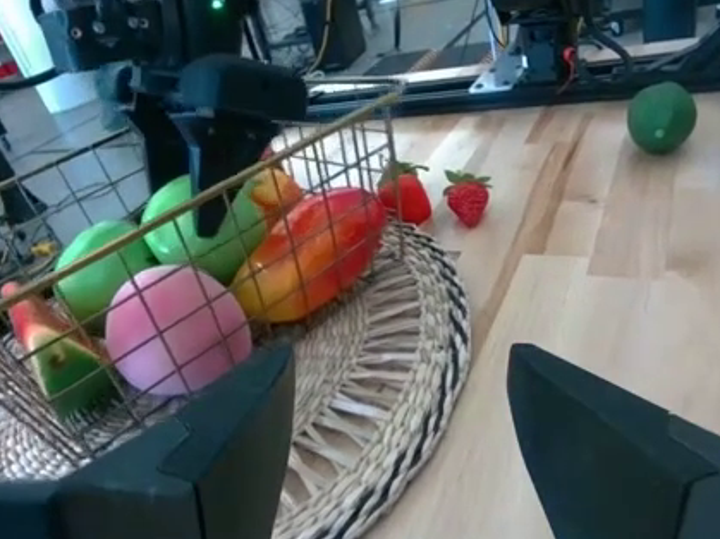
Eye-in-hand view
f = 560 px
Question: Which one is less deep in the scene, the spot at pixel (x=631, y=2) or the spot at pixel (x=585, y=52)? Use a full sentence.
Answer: Between the spot at pixel (x=631, y=2) and the spot at pixel (x=585, y=52), the one that comes first in depth is the spot at pixel (x=585, y=52).

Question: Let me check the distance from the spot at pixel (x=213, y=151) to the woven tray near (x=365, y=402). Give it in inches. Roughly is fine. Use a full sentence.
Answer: Measured point to point, the spot at pixel (x=213, y=151) and the woven tray near (x=365, y=402) are 6 inches apart.

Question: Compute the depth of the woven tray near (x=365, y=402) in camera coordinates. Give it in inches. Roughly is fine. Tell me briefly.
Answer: The woven tray near (x=365, y=402) sits 11 inches from the camera.

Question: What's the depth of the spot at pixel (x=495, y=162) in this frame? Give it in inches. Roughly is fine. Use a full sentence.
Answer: Seen from the camera, the spot at pixel (x=495, y=162) lies at a depth of 20 inches.

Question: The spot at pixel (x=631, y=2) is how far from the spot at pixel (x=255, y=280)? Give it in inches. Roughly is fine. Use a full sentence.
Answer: A straight line from the spot at pixel (x=255, y=280) to the spot at pixel (x=631, y=2) would be 34 inches long.

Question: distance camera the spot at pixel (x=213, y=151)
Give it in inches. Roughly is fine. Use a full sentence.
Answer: Seen from the camera, the spot at pixel (x=213, y=151) lies at a depth of 13 inches.

